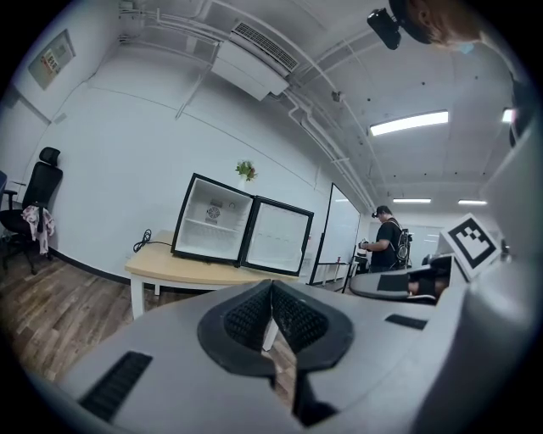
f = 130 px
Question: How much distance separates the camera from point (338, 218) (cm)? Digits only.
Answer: 142.8

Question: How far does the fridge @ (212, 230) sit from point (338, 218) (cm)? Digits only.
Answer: 135.2

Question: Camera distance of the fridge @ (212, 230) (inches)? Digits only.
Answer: 35.6

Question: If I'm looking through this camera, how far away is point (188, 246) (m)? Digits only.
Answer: 0.737

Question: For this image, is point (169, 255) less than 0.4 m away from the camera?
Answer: No.

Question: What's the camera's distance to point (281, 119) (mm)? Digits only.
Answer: 2075

